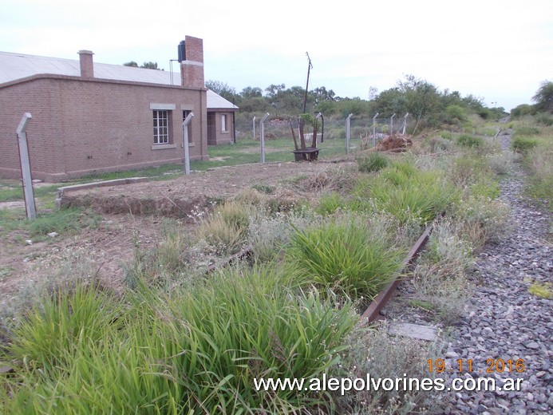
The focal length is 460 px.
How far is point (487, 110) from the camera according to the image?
201ft

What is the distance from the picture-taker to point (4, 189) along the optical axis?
14.2 m

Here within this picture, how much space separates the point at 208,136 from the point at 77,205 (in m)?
23.4

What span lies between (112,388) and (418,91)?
3788cm

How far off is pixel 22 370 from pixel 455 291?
375 cm

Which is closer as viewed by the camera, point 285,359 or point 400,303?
point 285,359

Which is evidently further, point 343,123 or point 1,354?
point 343,123

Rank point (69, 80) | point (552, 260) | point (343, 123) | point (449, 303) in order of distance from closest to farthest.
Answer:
point (449, 303) < point (552, 260) < point (69, 80) < point (343, 123)

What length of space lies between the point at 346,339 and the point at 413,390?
19.7 inches

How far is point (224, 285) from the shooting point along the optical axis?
3.13 meters

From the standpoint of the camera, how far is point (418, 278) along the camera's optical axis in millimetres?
4930

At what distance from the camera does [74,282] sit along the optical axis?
412cm

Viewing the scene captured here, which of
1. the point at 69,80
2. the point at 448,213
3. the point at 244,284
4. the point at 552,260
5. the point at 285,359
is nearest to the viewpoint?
the point at 285,359

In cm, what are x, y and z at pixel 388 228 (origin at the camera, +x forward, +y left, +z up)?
(598, -145, -28)

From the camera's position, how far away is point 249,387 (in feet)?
7.91

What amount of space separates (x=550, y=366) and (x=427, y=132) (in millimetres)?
28064

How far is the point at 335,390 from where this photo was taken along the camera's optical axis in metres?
2.60

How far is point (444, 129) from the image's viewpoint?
101 feet

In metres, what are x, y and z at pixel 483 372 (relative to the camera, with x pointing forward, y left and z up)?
(3.29, -1.48, -1.18)

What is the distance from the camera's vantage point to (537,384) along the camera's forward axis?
3.15 metres

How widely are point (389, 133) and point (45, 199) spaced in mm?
20743

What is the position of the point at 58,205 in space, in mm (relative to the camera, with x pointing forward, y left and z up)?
(9648, 4576, 42)

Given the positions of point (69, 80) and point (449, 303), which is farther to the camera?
point (69, 80)
